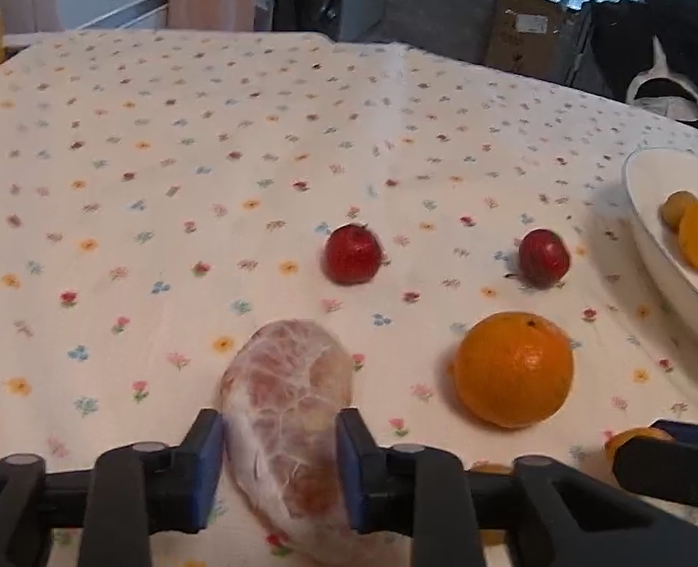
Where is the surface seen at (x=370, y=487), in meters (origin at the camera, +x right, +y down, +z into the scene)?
(0.005, 0.038, 0.104)

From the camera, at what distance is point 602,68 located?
1.092 m

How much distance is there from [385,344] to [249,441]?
8.8 centimetres

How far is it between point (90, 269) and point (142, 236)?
2.9cm

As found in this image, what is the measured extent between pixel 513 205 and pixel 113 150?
22.3 cm

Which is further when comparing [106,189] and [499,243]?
[499,243]

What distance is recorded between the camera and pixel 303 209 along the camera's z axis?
273mm

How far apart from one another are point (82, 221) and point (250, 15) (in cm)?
113.5

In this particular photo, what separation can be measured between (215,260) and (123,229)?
4.7cm

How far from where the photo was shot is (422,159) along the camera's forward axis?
1.114 feet

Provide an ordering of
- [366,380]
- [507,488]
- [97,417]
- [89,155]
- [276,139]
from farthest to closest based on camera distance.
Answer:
[276,139] → [89,155] → [366,380] → [97,417] → [507,488]

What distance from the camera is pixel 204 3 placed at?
107.9cm

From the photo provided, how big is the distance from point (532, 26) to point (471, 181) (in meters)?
2.282

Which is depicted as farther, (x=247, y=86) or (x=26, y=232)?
(x=247, y=86)

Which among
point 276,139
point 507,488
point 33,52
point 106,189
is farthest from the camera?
point 33,52

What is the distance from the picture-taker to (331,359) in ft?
0.546

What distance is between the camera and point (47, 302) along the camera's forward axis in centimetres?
20.4

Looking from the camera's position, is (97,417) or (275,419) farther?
(97,417)

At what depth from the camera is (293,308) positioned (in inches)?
9.01

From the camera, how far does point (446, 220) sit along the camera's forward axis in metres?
0.296

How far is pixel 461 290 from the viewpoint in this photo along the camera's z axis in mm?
255

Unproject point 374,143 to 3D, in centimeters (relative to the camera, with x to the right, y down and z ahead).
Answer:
(1.6, -8.0, 32.8)

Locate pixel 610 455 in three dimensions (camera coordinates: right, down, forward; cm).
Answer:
(9.3, 5.9, 18.2)
